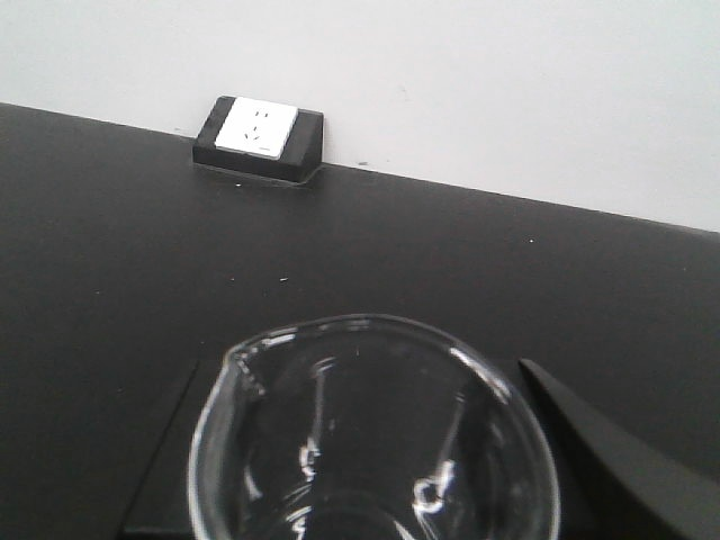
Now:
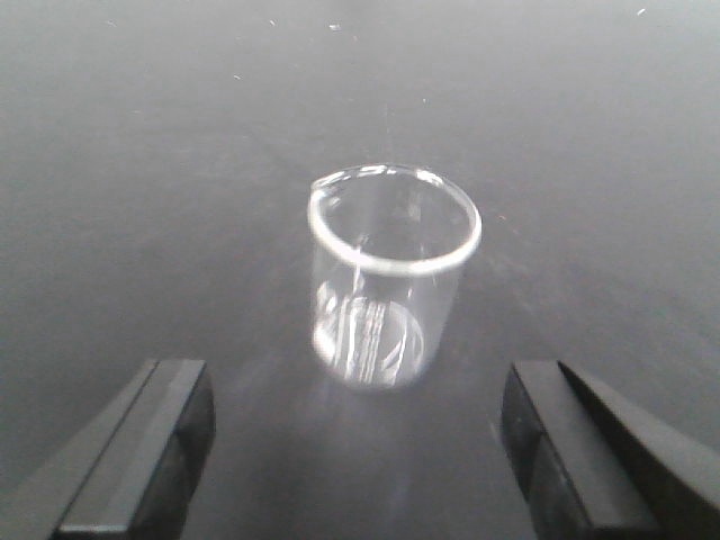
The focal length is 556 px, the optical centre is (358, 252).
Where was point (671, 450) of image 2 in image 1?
on the gripper
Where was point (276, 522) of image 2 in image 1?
out of view
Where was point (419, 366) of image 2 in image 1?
out of view
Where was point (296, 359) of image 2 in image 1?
out of view
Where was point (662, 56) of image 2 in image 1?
[549, 286]
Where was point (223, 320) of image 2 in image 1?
out of view
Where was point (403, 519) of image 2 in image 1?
out of view
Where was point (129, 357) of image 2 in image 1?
out of view
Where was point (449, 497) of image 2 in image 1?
out of view
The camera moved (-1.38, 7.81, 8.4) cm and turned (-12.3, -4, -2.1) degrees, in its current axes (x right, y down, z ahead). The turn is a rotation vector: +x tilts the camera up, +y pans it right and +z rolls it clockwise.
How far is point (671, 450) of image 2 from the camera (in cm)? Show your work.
In image 1: it moves with the camera, so can't triangulate
Depth by eye: about 7.6 cm
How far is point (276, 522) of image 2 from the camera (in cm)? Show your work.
In image 1: out of view, so can't triangulate
Depth by eye: about 15.2 cm
